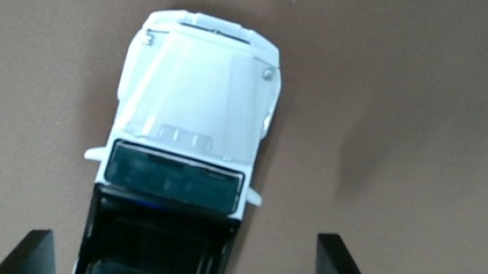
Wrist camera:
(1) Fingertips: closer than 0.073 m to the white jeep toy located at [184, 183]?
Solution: Yes.
